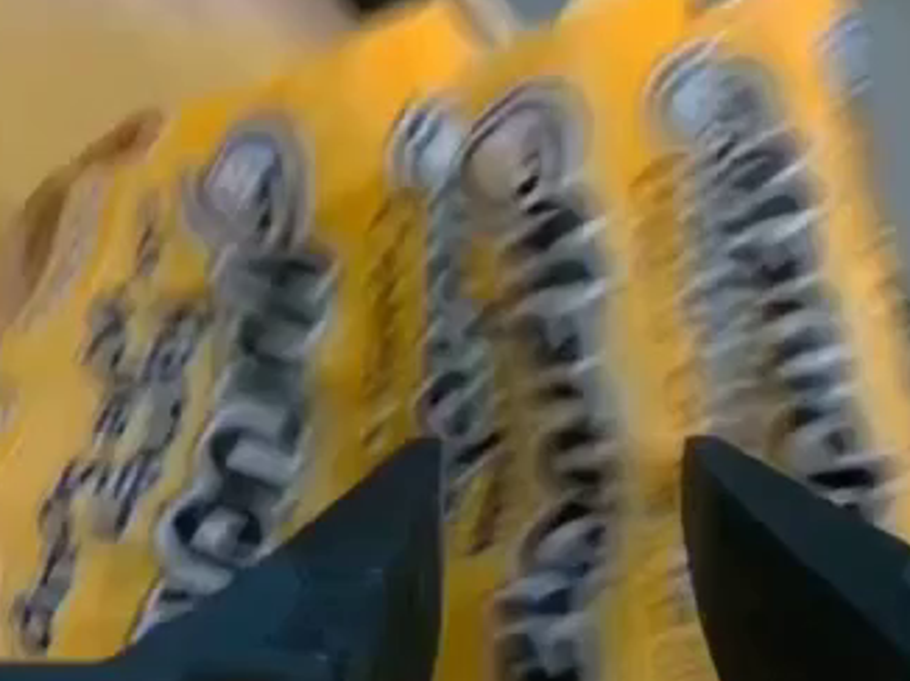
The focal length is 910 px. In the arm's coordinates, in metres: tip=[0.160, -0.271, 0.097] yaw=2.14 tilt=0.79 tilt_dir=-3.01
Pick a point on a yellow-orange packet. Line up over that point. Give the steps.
Yellow-orange packet: at (565, 436)
Spot straight below the gripper: (565, 471)
Gap right in the image ≈ 0.000 m
Gap up in the image ≈ 0.004 m
Image right, in the arm's axes = (cos(yaw), sin(yaw)) = (cos(2.14), sin(2.14)) = (-0.539, 0.842)
Image up, in the arm's axes = (-sin(yaw), cos(yaw)) = (-0.842, -0.539)
Move = gap right * image right + gap up * image up = 0.000 * (-0.539, 0.842) + 0.004 * (-0.842, -0.539) = (-0.003, -0.002) m
Goal = tip + move = (0.160, -0.271) + (-0.003, -0.002) = (0.157, -0.273) m
Length of the move = sqrt((-0.003)^2 + (-0.002)^2) = 0.004 m
Lined up before the move (within 0.02 m)? 0.004 < 0.02, so yes
